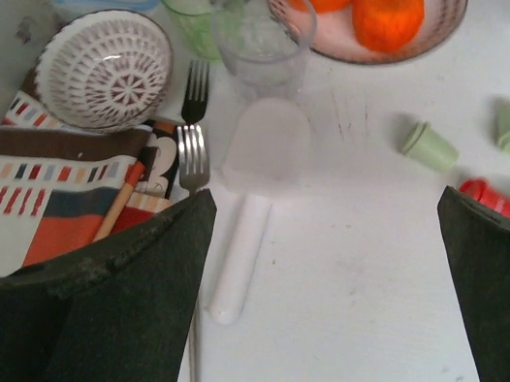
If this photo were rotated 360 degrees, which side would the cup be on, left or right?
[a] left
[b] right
b

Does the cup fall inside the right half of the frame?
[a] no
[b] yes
b

